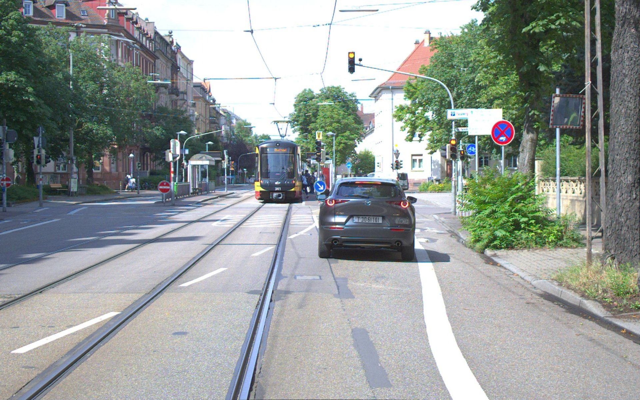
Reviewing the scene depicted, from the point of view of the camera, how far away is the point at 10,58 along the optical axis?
215 ft

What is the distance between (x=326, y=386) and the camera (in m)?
8.39

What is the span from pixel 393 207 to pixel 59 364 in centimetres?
1173

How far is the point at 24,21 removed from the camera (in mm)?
66318

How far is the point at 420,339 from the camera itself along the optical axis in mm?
10926

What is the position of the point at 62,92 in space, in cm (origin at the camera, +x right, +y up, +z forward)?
(-1639, 656, 7327)

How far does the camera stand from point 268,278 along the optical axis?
17127mm

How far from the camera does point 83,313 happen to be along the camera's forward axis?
12.8 metres

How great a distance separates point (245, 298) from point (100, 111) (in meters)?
65.6

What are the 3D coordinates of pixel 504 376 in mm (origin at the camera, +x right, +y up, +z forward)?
(1482, -1424, 9074)

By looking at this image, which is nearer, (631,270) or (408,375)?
(408,375)

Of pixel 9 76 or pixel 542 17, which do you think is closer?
pixel 542 17

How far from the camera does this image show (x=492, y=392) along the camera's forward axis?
8322 millimetres

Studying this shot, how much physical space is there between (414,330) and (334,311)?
1.67 m

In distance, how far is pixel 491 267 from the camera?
20.5 metres

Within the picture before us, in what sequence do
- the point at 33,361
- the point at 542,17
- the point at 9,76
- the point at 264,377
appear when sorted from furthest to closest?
the point at 9,76
the point at 542,17
the point at 33,361
the point at 264,377

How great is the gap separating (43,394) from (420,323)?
16.9 feet

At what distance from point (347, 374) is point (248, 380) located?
0.78m

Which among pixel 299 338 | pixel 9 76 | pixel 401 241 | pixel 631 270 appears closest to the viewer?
pixel 299 338

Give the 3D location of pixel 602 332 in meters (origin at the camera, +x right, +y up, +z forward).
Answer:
(3.06, -1.46, 12.26)

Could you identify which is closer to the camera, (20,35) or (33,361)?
(33,361)

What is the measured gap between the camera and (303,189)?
62.5 meters

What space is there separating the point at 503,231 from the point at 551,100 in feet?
10.9
